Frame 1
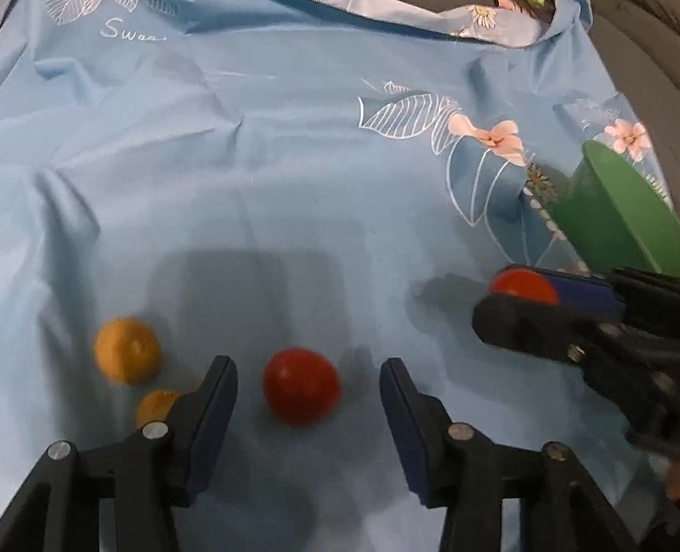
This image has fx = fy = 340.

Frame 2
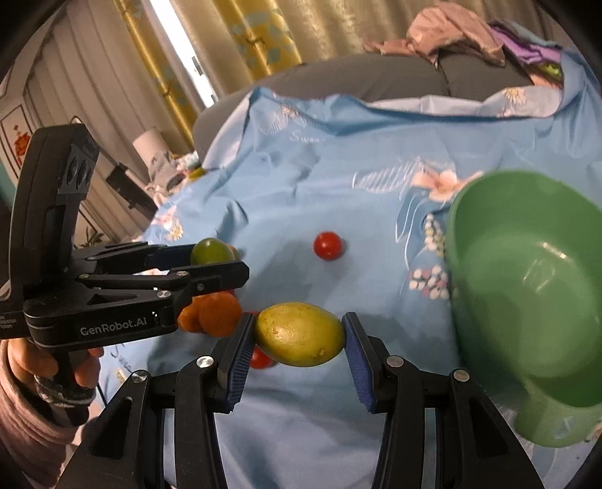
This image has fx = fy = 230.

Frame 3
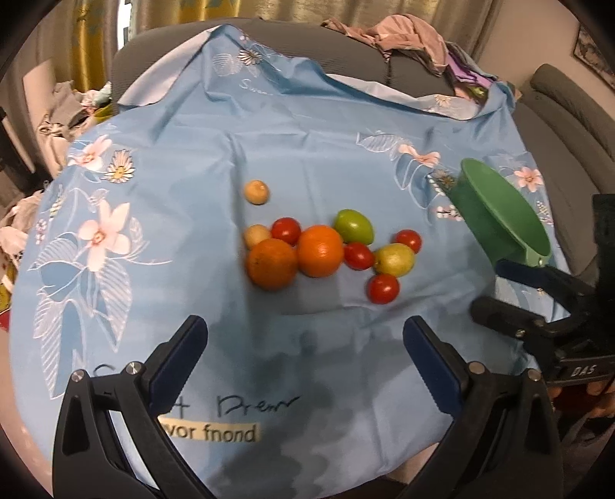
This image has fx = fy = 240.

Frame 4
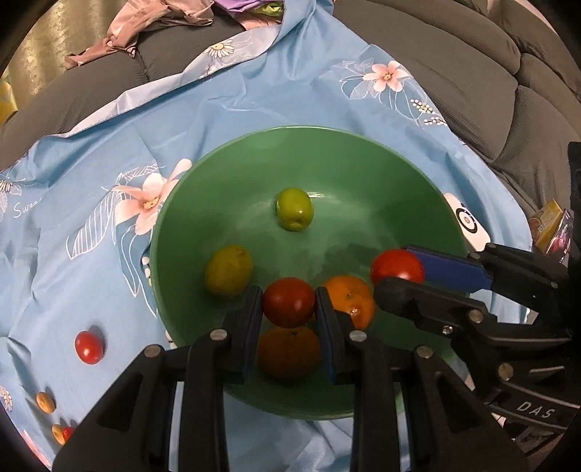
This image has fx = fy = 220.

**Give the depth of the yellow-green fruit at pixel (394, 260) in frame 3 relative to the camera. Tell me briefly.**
20.6 cm.

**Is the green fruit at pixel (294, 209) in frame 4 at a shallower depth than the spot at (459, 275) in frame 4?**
no

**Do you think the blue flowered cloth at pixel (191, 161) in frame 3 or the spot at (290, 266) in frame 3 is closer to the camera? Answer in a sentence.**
Pretty sure it's the spot at (290, 266) in frame 3.

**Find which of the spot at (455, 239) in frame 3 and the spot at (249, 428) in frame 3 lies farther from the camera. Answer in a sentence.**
That would be the spot at (455, 239) in frame 3.

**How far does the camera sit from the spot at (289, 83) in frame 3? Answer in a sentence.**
That's 45.3 cm.

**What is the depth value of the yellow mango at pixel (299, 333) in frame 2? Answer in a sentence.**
It's roughly 10.2 cm from the lens.

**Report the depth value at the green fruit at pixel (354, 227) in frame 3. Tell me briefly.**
Close to 22.6 cm.

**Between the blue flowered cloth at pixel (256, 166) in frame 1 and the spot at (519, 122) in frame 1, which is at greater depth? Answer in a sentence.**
The spot at (519, 122) in frame 1 is deeper.

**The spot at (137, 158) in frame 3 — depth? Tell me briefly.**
Depth: 23.7 cm.

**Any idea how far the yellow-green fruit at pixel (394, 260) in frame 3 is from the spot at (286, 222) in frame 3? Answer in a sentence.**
The distance is about 10.7 cm.

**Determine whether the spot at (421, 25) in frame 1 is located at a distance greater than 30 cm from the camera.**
yes

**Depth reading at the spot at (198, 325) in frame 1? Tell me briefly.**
Roughly 13.6 cm from the viewpoint.

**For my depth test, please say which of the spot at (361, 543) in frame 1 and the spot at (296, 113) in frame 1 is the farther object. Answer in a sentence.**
The more distant is the spot at (296, 113) in frame 1.

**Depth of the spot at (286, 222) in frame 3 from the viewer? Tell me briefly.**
21.7 cm or so.

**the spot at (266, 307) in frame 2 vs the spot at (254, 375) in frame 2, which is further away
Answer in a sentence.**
My answer is the spot at (266, 307) in frame 2.

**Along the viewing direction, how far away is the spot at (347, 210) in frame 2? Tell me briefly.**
Around 28.8 cm.

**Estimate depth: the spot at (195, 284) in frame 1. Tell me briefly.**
Depth: 14.5 cm.

